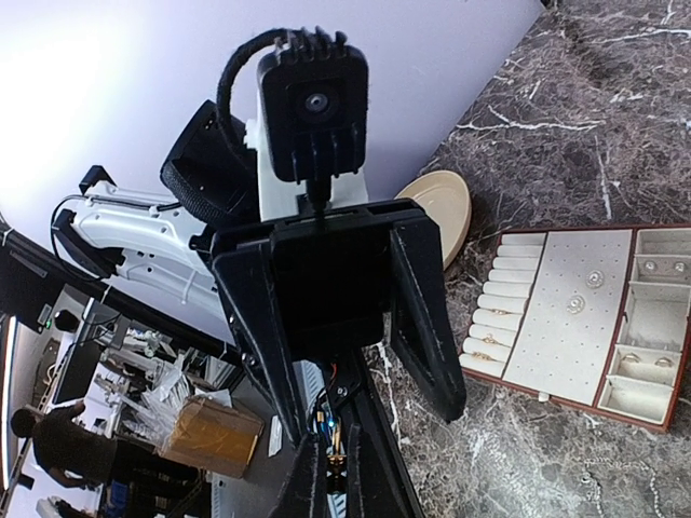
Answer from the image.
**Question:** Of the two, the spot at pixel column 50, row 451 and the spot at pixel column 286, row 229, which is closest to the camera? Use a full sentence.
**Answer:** Of the spot at pixel column 50, row 451 and the spot at pixel column 286, row 229, the one in front from the camera's view is the spot at pixel column 286, row 229.

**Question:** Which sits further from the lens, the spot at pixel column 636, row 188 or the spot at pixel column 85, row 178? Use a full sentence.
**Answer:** Comparing how far the spot at pixel column 85, row 178 and the spot at pixel column 636, row 188 are from the camera, the farther is the spot at pixel column 85, row 178.

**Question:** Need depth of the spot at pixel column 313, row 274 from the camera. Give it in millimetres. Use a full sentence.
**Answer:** The image puts the spot at pixel column 313, row 274 at a depth of 163 millimeters.

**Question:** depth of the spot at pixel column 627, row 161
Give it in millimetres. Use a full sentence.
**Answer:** The estimated depth of the spot at pixel column 627, row 161 from the camera is 282 millimeters.

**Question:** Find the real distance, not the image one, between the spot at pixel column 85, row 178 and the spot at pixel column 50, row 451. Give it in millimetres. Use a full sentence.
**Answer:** In the real scene, the spot at pixel column 85, row 178 and the spot at pixel column 50, row 451 are separated by 2594 millimeters, point to point.

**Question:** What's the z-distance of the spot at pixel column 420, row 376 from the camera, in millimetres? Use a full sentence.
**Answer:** Along the camera's viewing axis, the spot at pixel column 420, row 376 is 137 millimeters out.

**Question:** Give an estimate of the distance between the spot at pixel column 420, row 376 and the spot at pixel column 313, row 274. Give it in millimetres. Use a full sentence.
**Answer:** The spot at pixel column 313, row 274 lies at a distance from the spot at pixel column 420, row 376 of about 63 millimeters.

